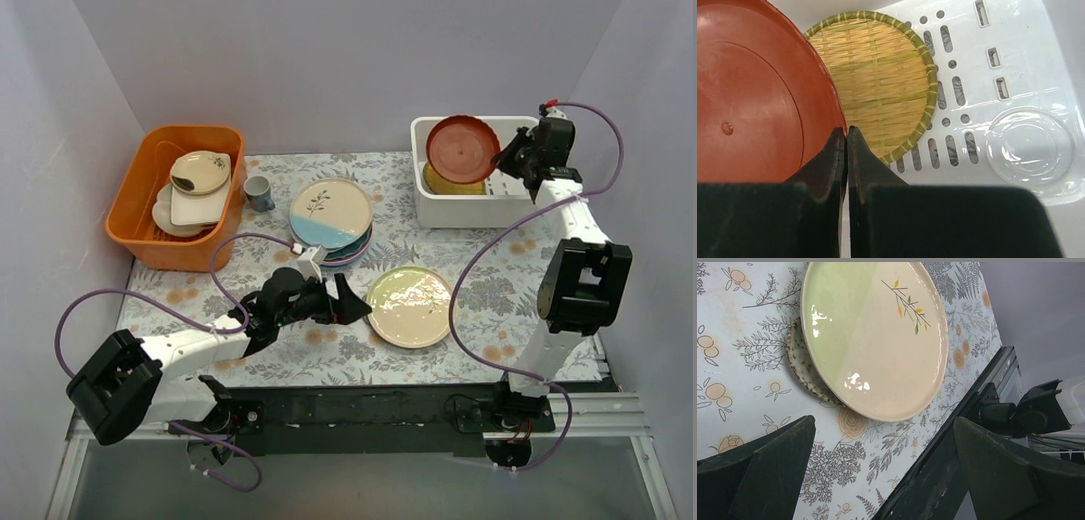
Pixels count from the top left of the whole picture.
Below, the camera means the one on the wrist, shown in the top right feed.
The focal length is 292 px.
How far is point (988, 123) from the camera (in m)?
0.277
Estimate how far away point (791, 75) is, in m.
0.153
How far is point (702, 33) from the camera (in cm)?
17.1
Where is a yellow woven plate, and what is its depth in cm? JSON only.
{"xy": [872, 79], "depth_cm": 32.0}
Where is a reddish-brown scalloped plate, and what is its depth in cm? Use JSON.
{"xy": [715, 109], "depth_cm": 17.6}
